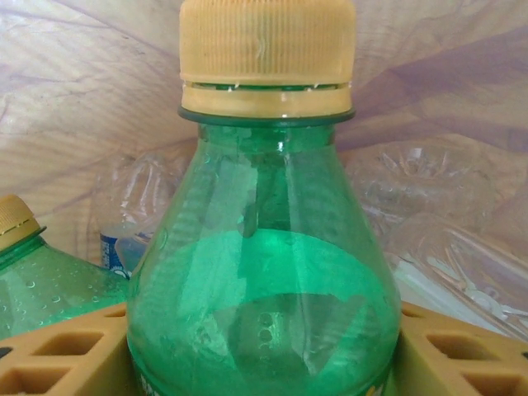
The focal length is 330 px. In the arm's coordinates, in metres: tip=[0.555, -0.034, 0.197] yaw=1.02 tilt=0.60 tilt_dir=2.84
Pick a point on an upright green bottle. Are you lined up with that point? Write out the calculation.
Upright green bottle: pixel (264, 272)
Spot straight below the gripper: (264, 313)
Error right in the image ≈ 0.006 m
Error up in the image ≈ 0.015 m
Image right, in the arm's axes = (cos(yaw), sin(yaw)) = (cos(1.02), sin(1.02)) = (0.523, 0.852)
Image up, in the arm's axes = (-sin(yaw), cos(yaw)) = (-0.852, 0.523)
Move = error right × image right + error up × image up = 0.006 × (0.523, 0.852) + 0.015 × (-0.852, 0.523) = (-0.010, 0.013) m
New position = tip + move = (0.555, -0.034) + (-0.010, 0.013) = (0.545, -0.021) m
Distance to move = √((-0.010)² + 0.013²) = 0.016 m
Lined up (within 0.02 m)? 0.016 < 0.02, so yes
